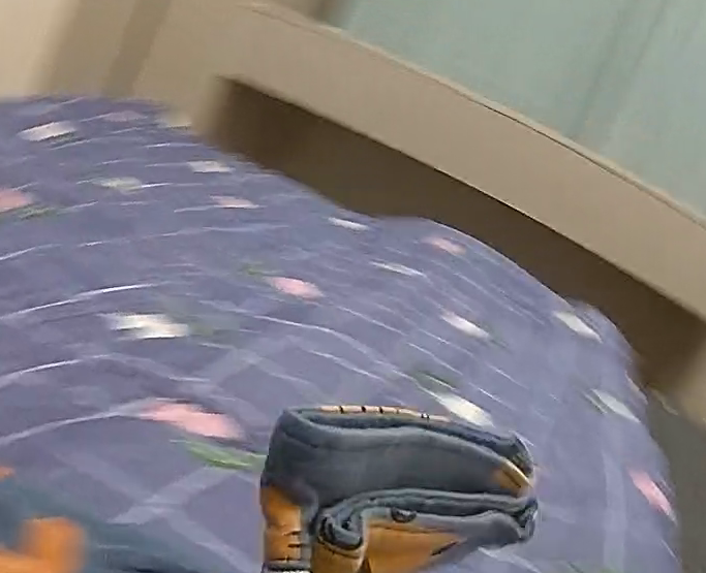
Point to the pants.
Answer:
(396, 496)

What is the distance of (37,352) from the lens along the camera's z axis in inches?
16.06

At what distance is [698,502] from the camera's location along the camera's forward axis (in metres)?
0.808

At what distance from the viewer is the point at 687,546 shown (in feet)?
2.187

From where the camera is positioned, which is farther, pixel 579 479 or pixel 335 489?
pixel 579 479

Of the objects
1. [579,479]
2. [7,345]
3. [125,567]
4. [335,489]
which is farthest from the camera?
[579,479]

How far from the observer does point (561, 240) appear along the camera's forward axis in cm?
180.8

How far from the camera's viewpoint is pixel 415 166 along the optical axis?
75.99 inches

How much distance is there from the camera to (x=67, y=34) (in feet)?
6.501

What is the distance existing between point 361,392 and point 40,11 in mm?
1844

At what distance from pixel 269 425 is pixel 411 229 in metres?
0.816

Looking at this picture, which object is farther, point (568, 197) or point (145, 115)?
point (568, 197)

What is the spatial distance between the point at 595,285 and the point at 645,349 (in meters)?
0.206

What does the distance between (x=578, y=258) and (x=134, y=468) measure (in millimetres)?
1635

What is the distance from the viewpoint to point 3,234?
54.7cm

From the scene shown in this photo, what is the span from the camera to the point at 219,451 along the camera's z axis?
36.5 cm

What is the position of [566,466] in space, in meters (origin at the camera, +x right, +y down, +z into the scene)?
(0.163, 0.132, 0.552)

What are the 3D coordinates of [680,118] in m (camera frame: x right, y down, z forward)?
(0.935, -0.505, 2.029)
